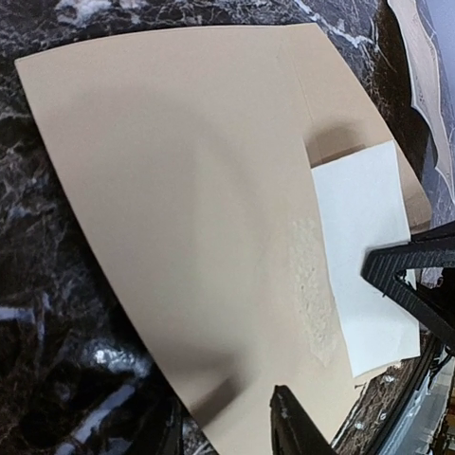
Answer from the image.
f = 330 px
- the envelope located at (185, 135) above/below tool axis (wrist cam): 2.9 inches up
- fingertips to the envelope located at (185, 135) along approach axis: 1.2 inches
- the envelope located at (185, 135) left or right of hand: Left
